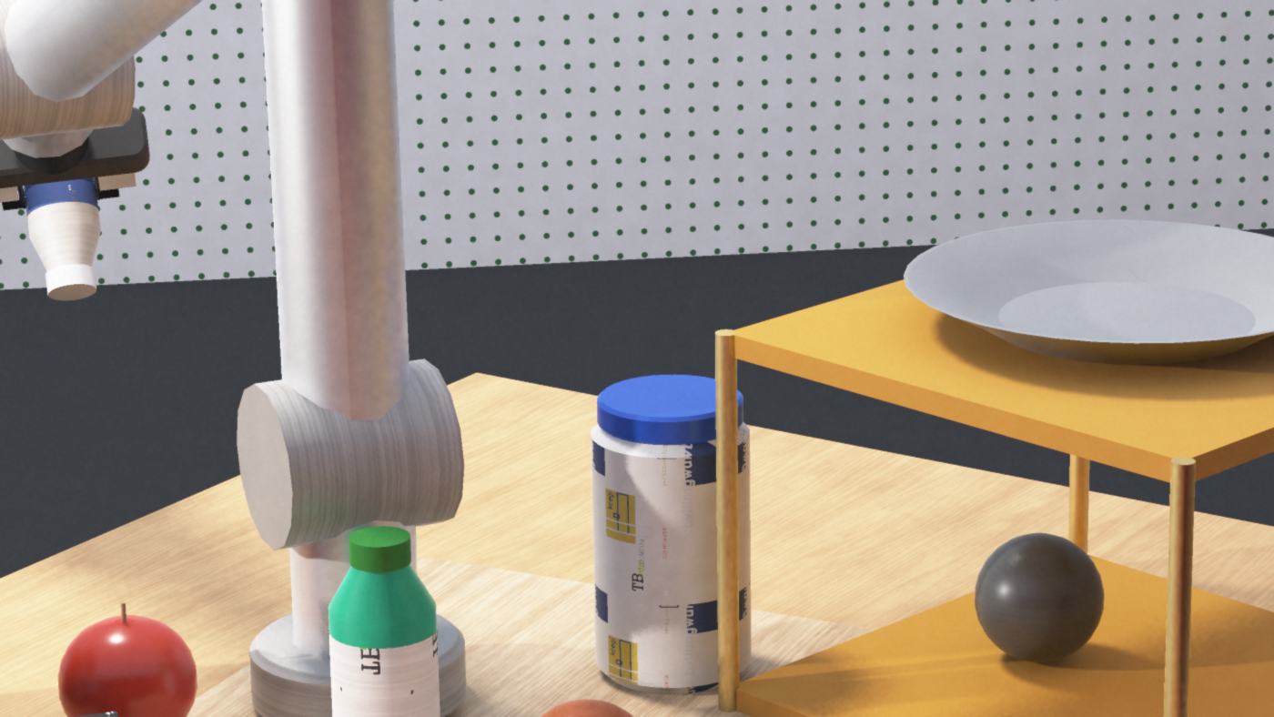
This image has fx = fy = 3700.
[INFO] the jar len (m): 0.16
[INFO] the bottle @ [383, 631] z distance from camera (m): 1.78
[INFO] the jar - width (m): 0.07
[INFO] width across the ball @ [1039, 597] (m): 0.07
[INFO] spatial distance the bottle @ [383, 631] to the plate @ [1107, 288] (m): 0.41
